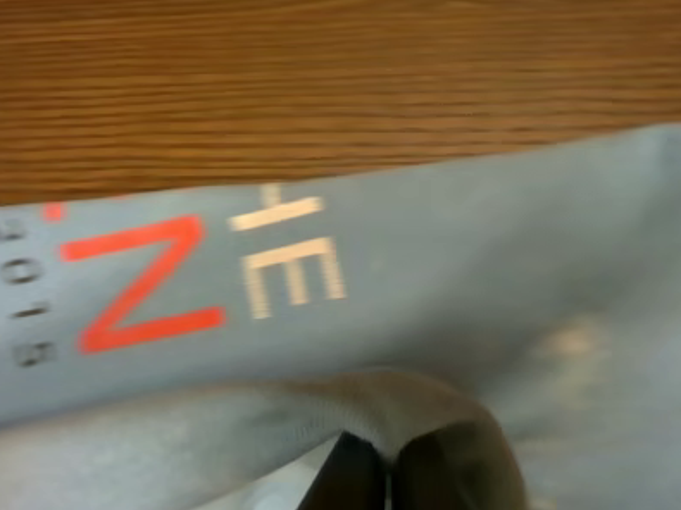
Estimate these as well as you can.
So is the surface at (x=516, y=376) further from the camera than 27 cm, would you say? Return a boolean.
False
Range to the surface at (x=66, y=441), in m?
The surface at (x=66, y=441) sits about 0.209 m away.
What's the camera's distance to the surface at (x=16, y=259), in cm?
About 22.5 cm.
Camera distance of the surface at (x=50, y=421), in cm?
Looks like 21.3 cm.
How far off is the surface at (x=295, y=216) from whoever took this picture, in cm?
The depth is 20.5 cm.
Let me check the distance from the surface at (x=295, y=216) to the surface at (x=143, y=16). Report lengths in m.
About 0.111 m apart.
